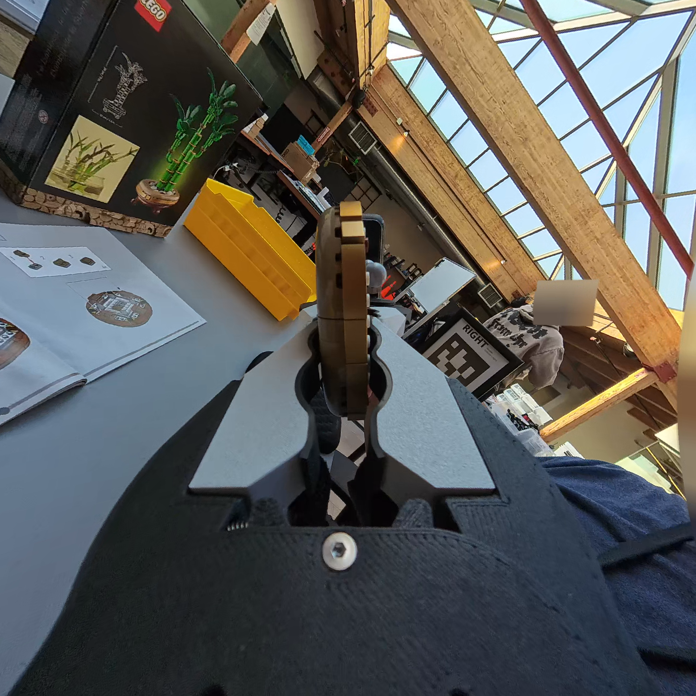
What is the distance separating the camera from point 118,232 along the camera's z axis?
1.344ft

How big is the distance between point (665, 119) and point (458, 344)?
6.81 m

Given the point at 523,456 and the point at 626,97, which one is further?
the point at 626,97

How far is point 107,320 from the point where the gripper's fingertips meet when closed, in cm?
29.0

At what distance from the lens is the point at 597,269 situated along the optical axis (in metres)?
4.14

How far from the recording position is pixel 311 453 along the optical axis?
0.07 metres

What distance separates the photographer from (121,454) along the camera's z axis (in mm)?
233

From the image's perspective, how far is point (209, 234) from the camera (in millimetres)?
571

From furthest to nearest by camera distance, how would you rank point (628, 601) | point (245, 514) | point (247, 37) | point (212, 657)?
point (247, 37)
point (628, 601)
point (245, 514)
point (212, 657)

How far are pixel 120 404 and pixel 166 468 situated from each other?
0.25 m

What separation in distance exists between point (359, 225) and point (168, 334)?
0.34 m

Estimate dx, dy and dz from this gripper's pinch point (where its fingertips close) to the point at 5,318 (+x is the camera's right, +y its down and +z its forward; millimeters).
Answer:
(-257, -8, 67)

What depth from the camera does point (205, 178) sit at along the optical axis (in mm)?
450

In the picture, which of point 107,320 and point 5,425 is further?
point 107,320

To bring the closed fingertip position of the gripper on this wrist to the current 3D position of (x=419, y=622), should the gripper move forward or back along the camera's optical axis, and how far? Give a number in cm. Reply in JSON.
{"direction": "back", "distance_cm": 11.0}

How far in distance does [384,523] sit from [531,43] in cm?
747.8

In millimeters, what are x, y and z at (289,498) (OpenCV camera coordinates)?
(-15, 39, 75)

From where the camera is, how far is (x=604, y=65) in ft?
15.10

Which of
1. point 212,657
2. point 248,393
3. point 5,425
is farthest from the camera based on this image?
point 5,425

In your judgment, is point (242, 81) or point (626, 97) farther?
point (626, 97)

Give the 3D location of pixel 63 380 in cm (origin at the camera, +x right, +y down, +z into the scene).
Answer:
(-21.3, 2.4, 21.8)

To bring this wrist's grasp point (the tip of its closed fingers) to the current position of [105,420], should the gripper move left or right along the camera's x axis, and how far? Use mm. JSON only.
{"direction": "left", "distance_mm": 199}

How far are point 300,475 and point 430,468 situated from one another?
3.1 cm

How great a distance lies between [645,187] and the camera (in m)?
3.68

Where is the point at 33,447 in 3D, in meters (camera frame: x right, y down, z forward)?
(-0.210, 0.067, 0.195)

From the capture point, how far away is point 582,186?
3826 millimetres

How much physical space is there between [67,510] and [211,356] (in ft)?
0.72
